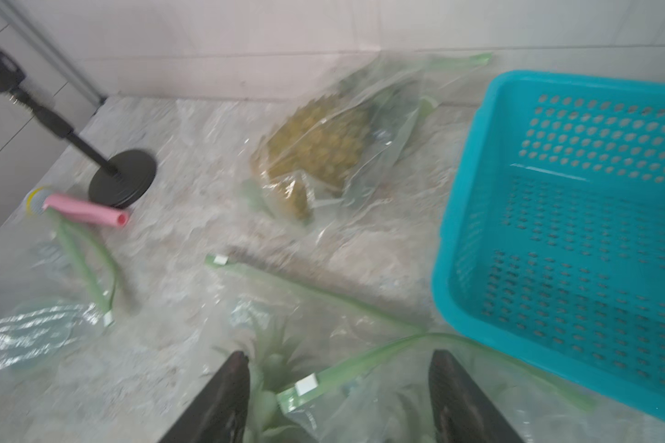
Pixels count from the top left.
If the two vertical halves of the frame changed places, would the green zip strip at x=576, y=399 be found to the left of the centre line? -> Yes.
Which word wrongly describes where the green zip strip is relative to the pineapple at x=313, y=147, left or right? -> Left.
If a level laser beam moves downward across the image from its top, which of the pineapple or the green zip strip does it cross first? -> The pineapple.
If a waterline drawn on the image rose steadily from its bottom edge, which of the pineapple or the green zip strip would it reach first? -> The green zip strip.
